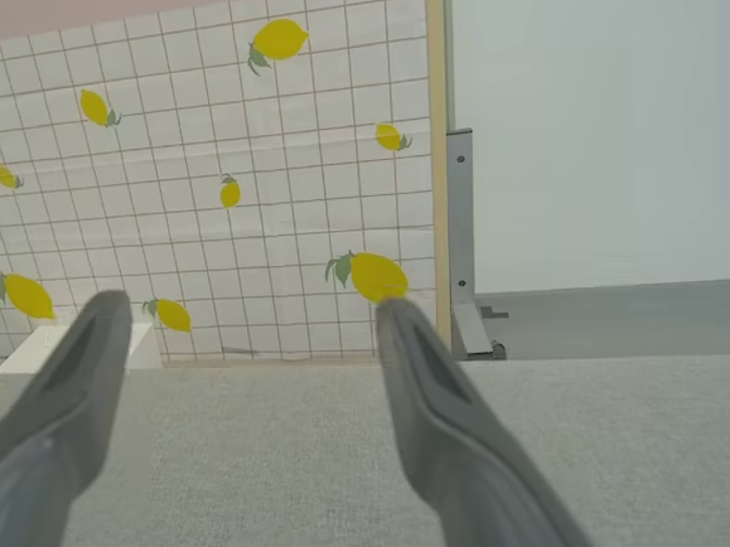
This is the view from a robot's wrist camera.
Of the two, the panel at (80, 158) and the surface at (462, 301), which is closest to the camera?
the panel at (80, 158)
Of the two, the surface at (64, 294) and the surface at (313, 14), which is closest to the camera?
the surface at (313, 14)
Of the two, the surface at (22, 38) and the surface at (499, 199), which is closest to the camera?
the surface at (22, 38)
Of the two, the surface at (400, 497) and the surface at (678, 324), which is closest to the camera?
the surface at (400, 497)
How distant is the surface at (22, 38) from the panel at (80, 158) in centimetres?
roughly 18.5 centimeters
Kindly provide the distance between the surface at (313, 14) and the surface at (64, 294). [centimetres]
roughly 58.6 centimeters
